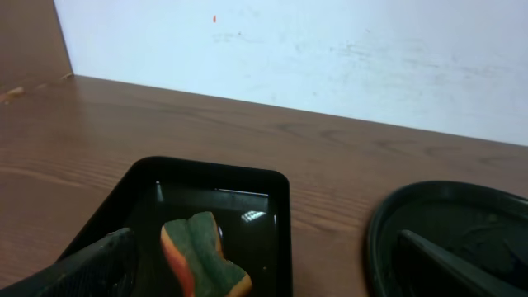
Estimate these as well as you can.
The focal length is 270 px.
Input: From this vantage point, how far off is the rectangular tray @ column 169, row 188? I need it in cm.
Output: 34.3 centimetres
Input: Compute the lateral displacement of the rectangular tray @ column 169, row 188 from the center of the fingertips. I need it in cm.
Output: 12.3 centimetres left
